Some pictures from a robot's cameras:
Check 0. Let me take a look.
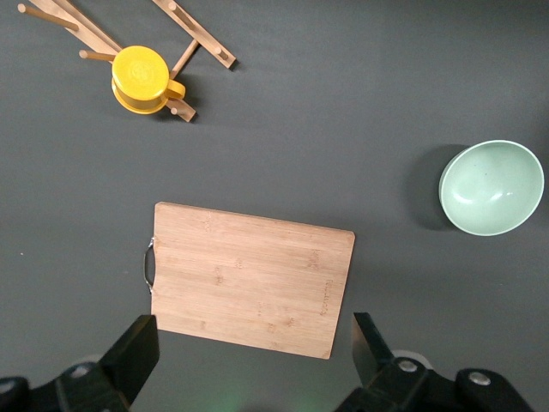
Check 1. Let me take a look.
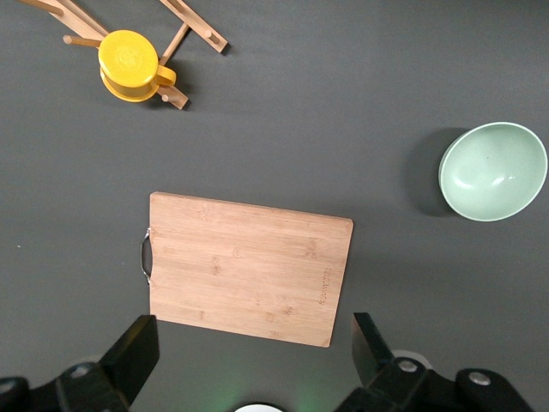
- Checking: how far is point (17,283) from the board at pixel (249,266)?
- approximately 18.0 in
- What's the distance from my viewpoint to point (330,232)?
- approximately 20.8 in
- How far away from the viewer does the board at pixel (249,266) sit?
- approximately 22.0 in
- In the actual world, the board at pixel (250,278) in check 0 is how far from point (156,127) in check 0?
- approximately 11.4 in
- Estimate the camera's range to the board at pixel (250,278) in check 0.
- approximately 22.3 in
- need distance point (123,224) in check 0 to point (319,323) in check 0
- approximately 15.1 in
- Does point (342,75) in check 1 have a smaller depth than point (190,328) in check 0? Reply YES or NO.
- YES
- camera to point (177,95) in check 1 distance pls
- approximately 19.1 in
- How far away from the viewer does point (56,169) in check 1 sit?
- approximately 21.9 in
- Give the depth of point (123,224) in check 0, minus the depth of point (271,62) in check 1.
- 3.8 in
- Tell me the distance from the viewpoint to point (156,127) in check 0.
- approximately 20.9 in
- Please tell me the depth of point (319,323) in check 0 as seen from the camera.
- approximately 22.6 in
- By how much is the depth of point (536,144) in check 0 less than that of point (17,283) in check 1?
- 5.6 in
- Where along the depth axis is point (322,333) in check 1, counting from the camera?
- approximately 23.0 in
